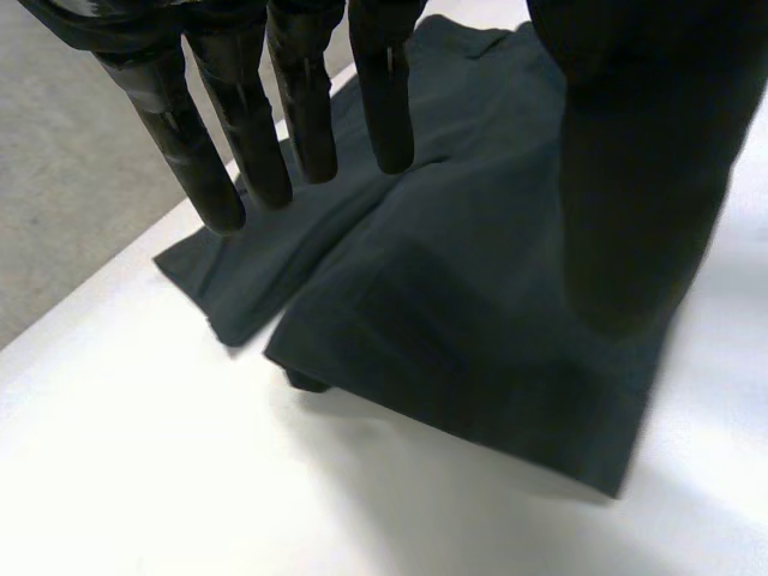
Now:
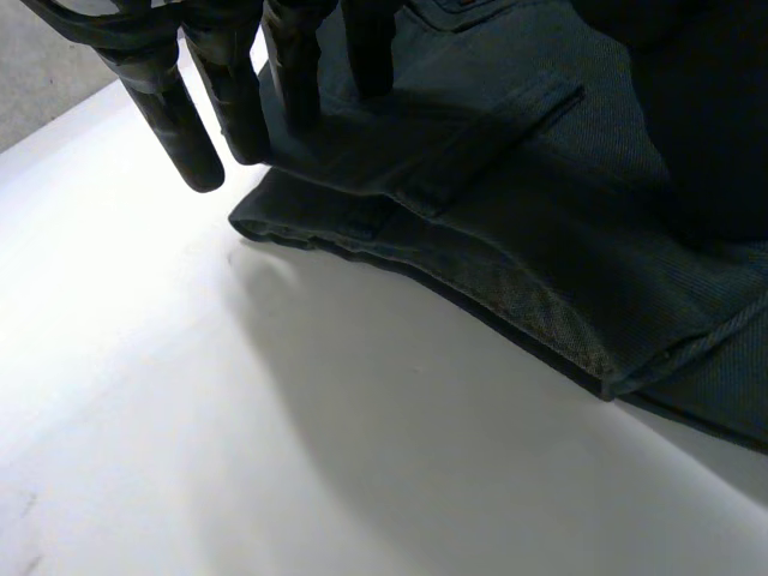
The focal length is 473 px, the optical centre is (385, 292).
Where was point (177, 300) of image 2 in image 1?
[207, 416]
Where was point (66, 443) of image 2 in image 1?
[130, 549]
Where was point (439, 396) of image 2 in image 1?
[423, 456]
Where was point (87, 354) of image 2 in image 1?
[138, 473]
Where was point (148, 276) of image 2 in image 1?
[180, 400]
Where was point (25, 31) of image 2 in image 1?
[61, 219]
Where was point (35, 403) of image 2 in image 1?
[100, 521]
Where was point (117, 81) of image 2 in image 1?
[132, 243]
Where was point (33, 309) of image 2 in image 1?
[87, 443]
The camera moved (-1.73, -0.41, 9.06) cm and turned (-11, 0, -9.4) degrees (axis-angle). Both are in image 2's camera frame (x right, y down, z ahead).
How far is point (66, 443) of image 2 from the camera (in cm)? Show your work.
In image 1: (130, 549)
Lens distortion: small
With the camera's turn undone = (130, 549) rotated by (11, 0, 9.4) degrees = (119, 401)
Parallax in x = 119 - 66 = 53 px
Pixels from centre = 119 - 385 = -266 px
Depth = (focal length · move right - pixels from centre · move ahead) / parallax = (473 · (-1.73) - (-266) · 9.06) / 53 = (-818.29 - (-2409.96)) / 53 = 1591.67 / 53 = 30.0 cm
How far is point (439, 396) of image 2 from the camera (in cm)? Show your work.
In image 1: (423, 456)
Lens distortion: small
With the camera's turn undone = (423, 456) rotated by (11, 0, 9.4) degrees = (402, 364)
Parallax in x = 402 - 439 = -37 px
Pixels from centre = 402 - 385 = 17 px
Depth = (focal length · move right - pixels from centre · move ahead) / parallax = (473 · (-1.73) - 17 · 9.06) / (-37) = (-818.29 - 154.02) / (-37) = -972.31 / (-37) = 26.3 cm
